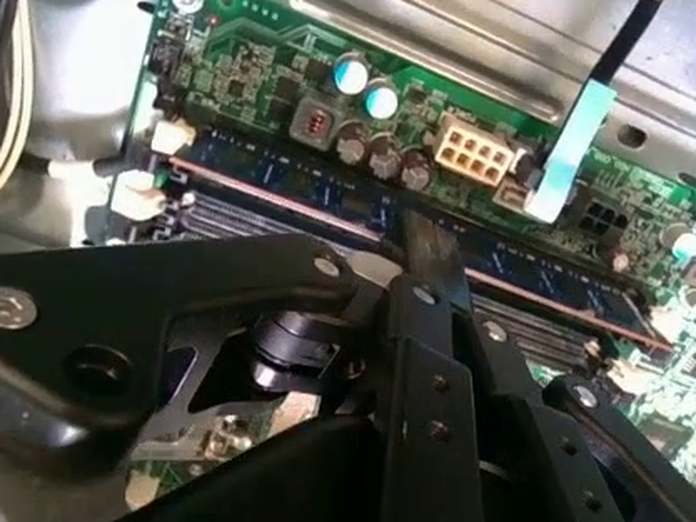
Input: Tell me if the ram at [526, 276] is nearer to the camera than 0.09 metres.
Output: Nope
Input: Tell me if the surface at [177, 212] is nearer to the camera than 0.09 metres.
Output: Nope
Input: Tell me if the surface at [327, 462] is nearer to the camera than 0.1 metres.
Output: Yep
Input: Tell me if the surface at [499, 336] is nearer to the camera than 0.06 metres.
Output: Nope
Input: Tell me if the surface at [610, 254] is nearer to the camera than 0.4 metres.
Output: Yep
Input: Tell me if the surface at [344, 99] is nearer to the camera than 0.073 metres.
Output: Nope
